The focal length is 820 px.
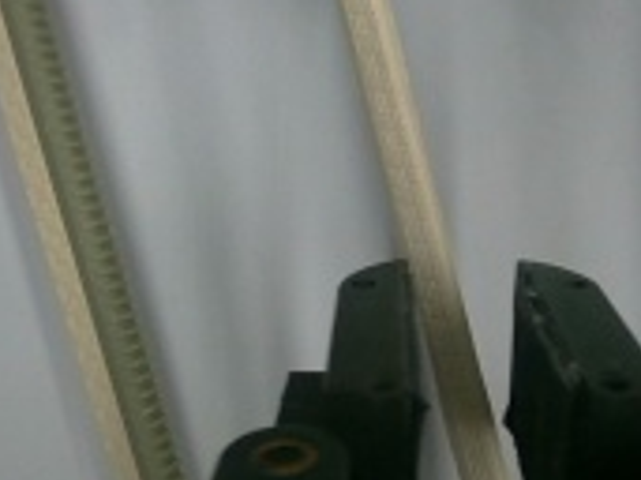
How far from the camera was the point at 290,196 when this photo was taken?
5.70 inches

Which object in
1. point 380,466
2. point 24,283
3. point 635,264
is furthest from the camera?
point 635,264

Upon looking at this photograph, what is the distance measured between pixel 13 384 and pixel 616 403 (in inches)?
3.84

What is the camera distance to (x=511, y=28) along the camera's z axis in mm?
157

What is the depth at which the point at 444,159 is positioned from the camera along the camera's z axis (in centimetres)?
15.2

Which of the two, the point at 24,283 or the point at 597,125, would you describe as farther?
the point at 597,125

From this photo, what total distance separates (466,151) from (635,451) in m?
0.089

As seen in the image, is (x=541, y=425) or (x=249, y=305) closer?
(x=541, y=425)

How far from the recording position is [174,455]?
132 millimetres

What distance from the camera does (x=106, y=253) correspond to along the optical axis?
0.449 ft

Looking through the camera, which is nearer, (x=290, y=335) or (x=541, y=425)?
(x=541, y=425)

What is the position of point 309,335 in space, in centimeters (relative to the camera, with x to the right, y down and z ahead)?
(-0.2, 1.7, 14.4)

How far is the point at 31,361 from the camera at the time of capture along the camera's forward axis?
0.133 m

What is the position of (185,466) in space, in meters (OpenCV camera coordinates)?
(-0.021, 0.036, 0.129)

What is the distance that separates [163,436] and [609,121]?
0.103 m

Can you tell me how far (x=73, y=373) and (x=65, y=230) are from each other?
0.023m

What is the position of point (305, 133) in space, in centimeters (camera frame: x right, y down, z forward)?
(-0.2, -1.9, 14.6)

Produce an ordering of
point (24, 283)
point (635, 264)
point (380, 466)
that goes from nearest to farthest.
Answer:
point (380, 466)
point (24, 283)
point (635, 264)

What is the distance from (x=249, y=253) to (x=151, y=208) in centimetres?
1.8

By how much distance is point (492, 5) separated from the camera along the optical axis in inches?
6.15

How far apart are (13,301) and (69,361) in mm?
13

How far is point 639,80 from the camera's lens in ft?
0.532

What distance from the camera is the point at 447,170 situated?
0.152 meters
